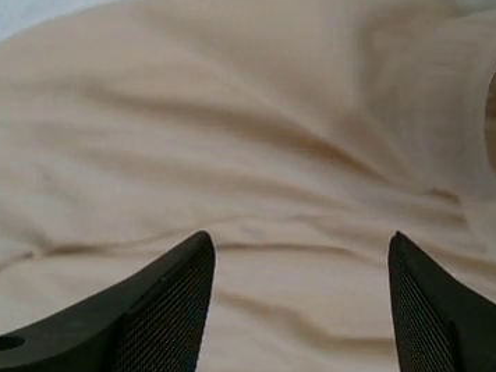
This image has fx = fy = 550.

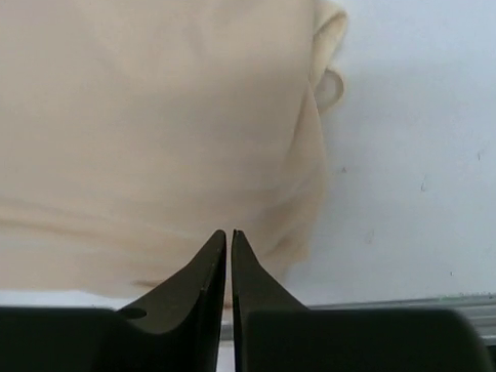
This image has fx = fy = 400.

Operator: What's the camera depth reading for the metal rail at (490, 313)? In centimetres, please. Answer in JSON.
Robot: {"estimate_cm": 28.8}
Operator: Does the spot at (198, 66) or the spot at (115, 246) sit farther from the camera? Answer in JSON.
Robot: {"estimate": "spot at (115, 246)"}
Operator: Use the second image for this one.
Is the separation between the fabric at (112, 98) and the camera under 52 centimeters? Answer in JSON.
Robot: {"estimate": true}
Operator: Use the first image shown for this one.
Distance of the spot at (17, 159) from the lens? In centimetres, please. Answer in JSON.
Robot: {"estimate_cm": 29.8}
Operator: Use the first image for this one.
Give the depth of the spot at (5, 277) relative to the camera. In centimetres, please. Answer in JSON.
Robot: {"estimate_cm": 37.0}
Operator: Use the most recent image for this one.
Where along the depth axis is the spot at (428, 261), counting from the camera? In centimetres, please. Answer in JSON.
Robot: {"estimate_cm": 26.6}
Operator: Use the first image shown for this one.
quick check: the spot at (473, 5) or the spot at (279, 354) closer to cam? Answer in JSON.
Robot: {"estimate": "spot at (473, 5)"}
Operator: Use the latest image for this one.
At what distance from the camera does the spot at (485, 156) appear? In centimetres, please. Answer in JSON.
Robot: {"estimate_cm": 22.7}
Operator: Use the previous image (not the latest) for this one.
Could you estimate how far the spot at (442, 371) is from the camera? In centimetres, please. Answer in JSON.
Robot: {"estimate_cm": 8.0}
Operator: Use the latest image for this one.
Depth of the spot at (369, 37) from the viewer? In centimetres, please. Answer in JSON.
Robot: {"estimate_cm": 19.8}
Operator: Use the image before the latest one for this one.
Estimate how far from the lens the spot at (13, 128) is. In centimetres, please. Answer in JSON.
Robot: {"estimate_cm": 28.5}
